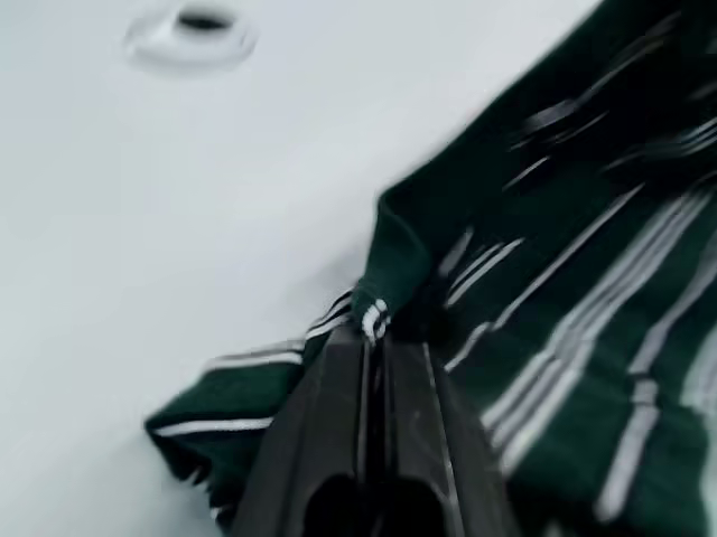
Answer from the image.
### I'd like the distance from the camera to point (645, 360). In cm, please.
10.9

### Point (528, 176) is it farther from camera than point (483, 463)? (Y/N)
Y

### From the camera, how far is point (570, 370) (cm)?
10.3

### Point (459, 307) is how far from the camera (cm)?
11.0

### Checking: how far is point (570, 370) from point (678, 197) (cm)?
9.2

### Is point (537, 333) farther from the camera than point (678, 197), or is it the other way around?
point (678, 197)

